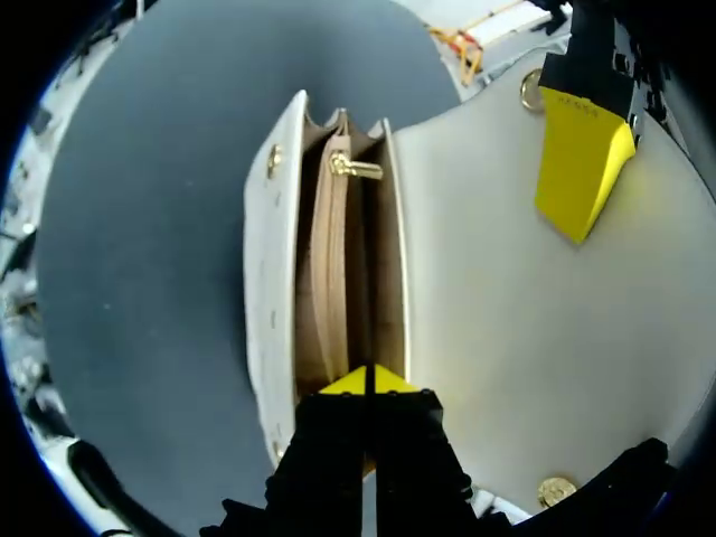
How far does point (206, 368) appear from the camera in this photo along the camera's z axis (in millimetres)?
158

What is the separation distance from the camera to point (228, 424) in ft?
0.53

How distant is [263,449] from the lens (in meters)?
0.17

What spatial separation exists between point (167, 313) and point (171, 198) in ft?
0.32

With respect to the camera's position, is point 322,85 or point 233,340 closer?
point 233,340

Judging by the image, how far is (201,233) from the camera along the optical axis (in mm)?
162

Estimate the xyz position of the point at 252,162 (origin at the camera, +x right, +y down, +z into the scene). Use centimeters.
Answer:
(-10.8, -10.7, 18.4)

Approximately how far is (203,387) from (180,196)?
0.548 ft

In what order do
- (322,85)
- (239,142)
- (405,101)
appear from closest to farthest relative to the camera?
1. (239,142)
2. (322,85)
3. (405,101)

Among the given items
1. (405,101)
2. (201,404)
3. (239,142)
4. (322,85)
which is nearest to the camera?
(201,404)

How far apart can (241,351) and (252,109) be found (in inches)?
9.41

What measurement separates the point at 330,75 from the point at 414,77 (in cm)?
18.5

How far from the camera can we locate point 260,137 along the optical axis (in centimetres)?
18.6

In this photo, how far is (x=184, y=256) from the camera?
153 mm

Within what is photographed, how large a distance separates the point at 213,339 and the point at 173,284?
0.06 metres

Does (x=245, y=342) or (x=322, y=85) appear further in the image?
(x=322, y=85)

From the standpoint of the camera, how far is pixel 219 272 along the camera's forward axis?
6.72 inches

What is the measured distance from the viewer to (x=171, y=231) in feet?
0.48

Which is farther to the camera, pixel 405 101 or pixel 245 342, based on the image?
pixel 405 101

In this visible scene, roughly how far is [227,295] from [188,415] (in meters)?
0.12

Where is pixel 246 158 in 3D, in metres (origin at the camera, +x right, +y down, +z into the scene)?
(-0.113, -0.112, 0.181)

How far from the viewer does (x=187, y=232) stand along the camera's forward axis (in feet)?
0.51

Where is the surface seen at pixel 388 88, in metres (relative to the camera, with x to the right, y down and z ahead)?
(0.031, -0.287, 0.276)
